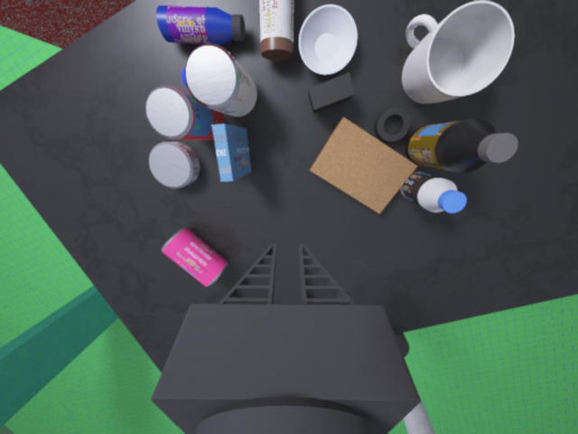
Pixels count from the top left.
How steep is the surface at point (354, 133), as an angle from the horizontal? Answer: About 0°.
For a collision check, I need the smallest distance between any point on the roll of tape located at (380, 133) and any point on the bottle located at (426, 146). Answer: About 0.013 m.
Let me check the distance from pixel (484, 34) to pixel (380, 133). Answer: About 0.167 m.
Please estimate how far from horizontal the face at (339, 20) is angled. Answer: About 46°.
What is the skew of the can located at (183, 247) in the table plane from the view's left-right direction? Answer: About 44°.
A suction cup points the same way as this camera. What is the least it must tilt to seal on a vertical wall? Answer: About 70°.
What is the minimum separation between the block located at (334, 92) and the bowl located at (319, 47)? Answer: About 0.012 m.
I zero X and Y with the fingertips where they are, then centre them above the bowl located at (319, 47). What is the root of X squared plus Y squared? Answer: About 0.227 m.
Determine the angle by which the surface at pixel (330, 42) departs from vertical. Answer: About 90°.
